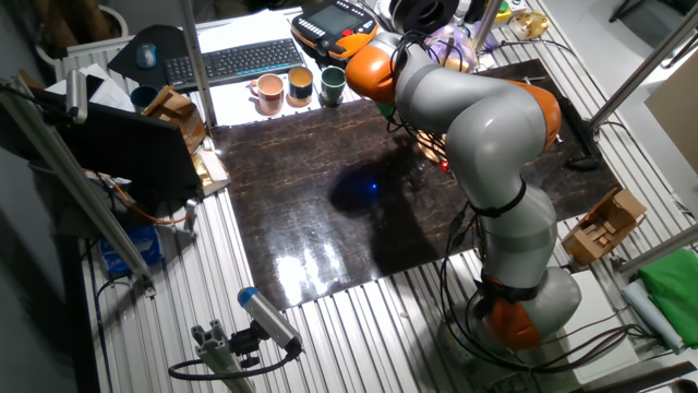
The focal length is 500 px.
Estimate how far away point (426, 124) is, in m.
0.980
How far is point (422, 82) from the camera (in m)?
0.966
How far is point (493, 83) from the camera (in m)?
0.914
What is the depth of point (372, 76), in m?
1.096
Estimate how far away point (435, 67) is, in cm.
98.8
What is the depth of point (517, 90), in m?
0.859
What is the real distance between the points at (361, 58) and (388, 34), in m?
0.085
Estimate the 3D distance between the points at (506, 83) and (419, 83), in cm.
16.5
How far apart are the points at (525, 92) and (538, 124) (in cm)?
6.8
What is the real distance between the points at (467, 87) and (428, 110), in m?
0.084
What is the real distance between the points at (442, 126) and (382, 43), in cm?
28.0
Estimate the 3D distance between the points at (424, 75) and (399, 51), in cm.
18.7
